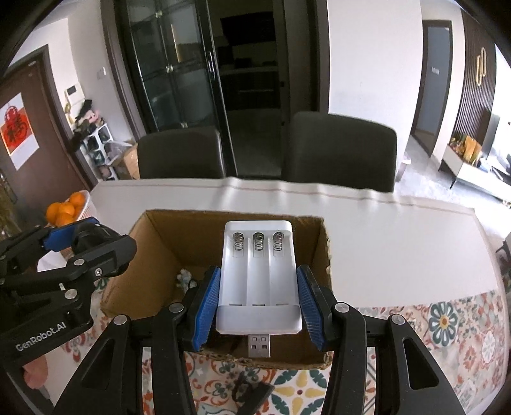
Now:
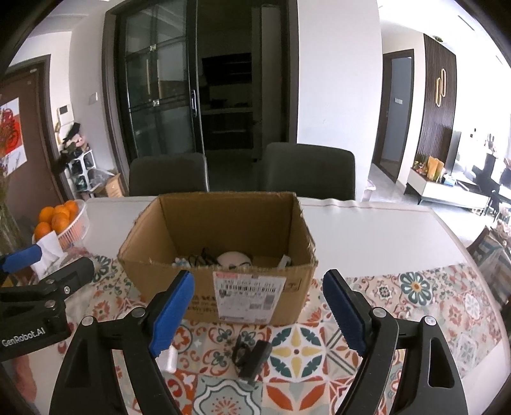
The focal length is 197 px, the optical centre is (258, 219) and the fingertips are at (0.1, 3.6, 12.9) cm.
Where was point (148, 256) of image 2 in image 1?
[136, 292]
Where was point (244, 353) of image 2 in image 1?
[246, 389]
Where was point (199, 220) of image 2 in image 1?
[200, 237]
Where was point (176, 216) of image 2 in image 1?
[172, 231]
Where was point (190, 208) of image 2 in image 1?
[186, 224]
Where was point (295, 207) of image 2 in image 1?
[321, 236]
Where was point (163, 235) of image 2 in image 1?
[161, 251]
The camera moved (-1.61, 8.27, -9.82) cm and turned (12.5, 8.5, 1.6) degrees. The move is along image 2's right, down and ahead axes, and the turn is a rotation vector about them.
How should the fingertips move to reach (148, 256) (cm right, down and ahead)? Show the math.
Match in image 1: (136, 292)
Lens distortion: too large to triangulate
Estimated depth ~ 27.3 cm
Right of the camera ~ -17.4 cm
Down from the camera ~ 5.7 cm
From the fingertips = (right, down, depth) - fingertips = (-17.4, 5.7, 27.3) - (0.1, 3.6, 12.9) = (-17.5, 2.1, 14.4) cm
Is that point where the fingertips would close? no
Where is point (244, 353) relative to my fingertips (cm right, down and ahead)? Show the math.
Match in image 1: (246, 389)
Lens distortion: too large to triangulate
Estimated depth ~ 24.0 cm
Right of the camera ~ -2.1 cm
Down from the camera ~ 19.6 cm
From the fingertips = (right, down, depth) - fingertips = (-2.1, 19.6, 24.0) - (0.1, 3.6, 12.9) = (-2.2, 16.0, 11.1) cm
Is that point where the fingertips would close? no
